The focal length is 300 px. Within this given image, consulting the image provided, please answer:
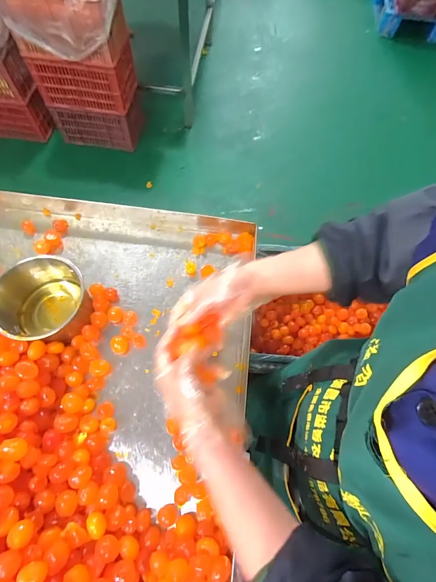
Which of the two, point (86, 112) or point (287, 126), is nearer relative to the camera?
point (86, 112)

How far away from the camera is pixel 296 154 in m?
2.055

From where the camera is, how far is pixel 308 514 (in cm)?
40.0

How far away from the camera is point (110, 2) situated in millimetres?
1357

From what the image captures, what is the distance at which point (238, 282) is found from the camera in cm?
42.8

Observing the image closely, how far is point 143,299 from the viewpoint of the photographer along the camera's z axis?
0.589 metres

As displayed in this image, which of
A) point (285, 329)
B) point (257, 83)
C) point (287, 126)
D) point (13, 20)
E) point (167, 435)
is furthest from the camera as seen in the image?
point (257, 83)

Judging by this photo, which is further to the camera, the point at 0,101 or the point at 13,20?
the point at 0,101

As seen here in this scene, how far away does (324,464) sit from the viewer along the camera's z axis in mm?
350

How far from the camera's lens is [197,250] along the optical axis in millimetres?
642

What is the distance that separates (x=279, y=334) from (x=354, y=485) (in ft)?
1.906

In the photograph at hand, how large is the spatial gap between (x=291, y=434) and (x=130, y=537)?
0.901ft

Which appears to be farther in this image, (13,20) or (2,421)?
(13,20)

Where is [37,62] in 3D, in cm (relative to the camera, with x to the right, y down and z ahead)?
(-85.9, -107.3, 148.9)

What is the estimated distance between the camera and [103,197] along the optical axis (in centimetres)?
188.8

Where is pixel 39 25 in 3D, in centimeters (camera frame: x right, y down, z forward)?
(-75.3, -110.2, 132.6)

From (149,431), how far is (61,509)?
0.507ft

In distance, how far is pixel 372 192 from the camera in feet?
6.987

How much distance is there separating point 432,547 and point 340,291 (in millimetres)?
307

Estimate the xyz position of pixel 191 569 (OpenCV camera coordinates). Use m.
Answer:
(-0.036, 0.378, 0.374)

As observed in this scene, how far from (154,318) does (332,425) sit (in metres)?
0.359

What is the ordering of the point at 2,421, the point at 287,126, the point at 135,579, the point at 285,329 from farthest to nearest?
the point at 287,126 → the point at 285,329 → the point at 2,421 → the point at 135,579

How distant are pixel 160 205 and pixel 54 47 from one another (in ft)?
2.739
